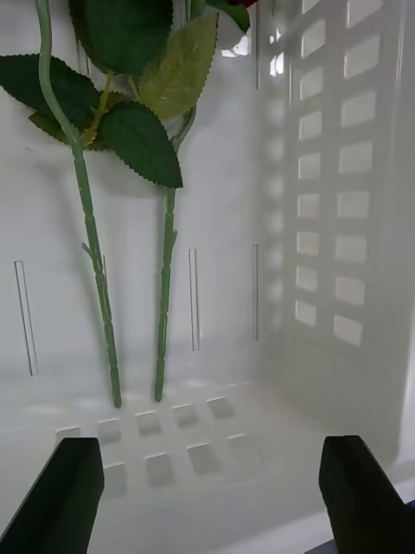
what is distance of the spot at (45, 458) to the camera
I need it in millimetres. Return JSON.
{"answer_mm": 195}

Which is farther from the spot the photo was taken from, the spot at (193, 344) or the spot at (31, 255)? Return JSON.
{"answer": "spot at (193, 344)"}

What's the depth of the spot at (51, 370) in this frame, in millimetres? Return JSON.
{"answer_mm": 215}

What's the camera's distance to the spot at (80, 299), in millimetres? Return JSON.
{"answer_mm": 213}

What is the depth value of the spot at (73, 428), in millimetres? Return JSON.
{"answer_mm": 217}

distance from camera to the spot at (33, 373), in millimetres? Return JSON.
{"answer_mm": 212}

